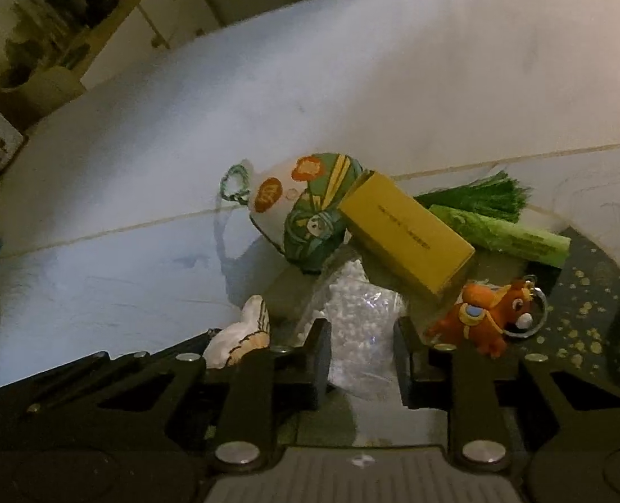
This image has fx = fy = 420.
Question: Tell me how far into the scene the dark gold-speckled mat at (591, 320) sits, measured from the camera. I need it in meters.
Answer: 0.170

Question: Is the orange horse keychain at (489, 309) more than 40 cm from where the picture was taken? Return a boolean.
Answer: False

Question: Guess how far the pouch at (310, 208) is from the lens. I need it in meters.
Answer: 0.226

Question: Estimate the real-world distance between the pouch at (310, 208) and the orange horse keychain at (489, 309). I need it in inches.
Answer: 4.2

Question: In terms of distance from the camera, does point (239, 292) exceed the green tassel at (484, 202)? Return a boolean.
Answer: True

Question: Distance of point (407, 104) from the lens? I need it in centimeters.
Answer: 28.8

